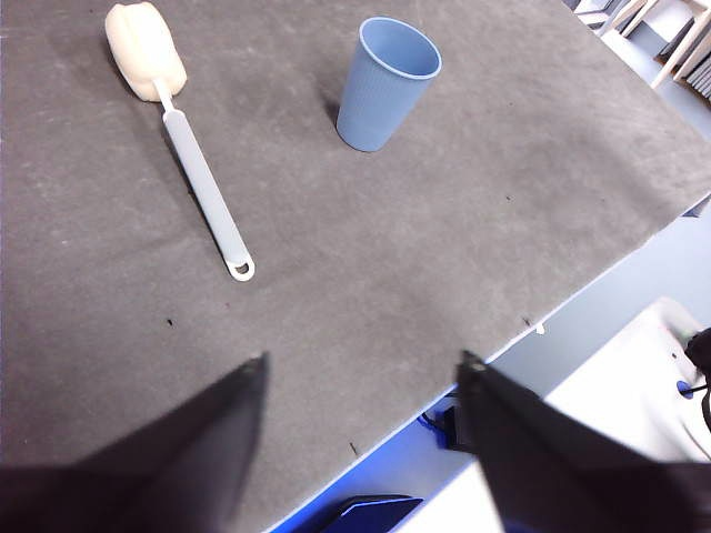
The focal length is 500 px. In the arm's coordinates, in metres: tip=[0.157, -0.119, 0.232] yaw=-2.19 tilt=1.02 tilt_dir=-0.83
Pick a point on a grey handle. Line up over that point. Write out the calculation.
Grey handle: pixel (240, 265)
Going straight down, the gripper lands at: (242, 520)
Error right in the picture: about -0.028 m
Error up in the picture: about 0.179 m
Picture right, in the arm's axes = (cos(yaw), sin(yaw)) = (cos(-2.19), sin(-2.19)) = (-0.580, -0.814)
Picture up, in the arm's axes = (-sin(yaw), cos(yaw)) = (0.814, -0.580)
Move = error right * picture right + error up * picture up = -0.028 * (-0.580, -0.814) + 0.179 * (0.814, -0.580) = (0.162, -0.081) m
Goal = tip + move = (0.157, -0.119) + (0.162, -0.081) = (0.319, -0.200) m
Distance to move = sqrt(0.162^2 + (-0.081)^2) = 0.181 m
Lined up before the move (within 0.02 m)? 0.181 >= 0.02, so no
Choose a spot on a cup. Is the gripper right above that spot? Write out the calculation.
Cup: pixel (389, 93)
Going straight down, the gripper lands at: (242, 520)
Error right in the picture: about 0.074 m
Error up in the picture: about 0.345 m
Picture right, in the arm's axes = (cos(yaw), sin(yaw)) = (cos(-2.19), sin(-2.19)) = (-0.580, -0.814)
Picture up, in the arm's axes = (-sin(yaw), cos(yaw)) = (0.814, -0.580)
Move = error right * picture right + error up * picture up = 0.074 * (-0.580, -0.814) + 0.345 * (0.814, -0.580) = (0.238, -0.260) m
Goal = tip + move = (0.157, -0.119) + (0.238, -0.260) = (0.395, -0.379) m
Distance to move = sqrt(0.238^2 + (-0.260)^2) = 0.352 m
Lined up (within 0.02 m)? 0.352 >= 0.02, so no
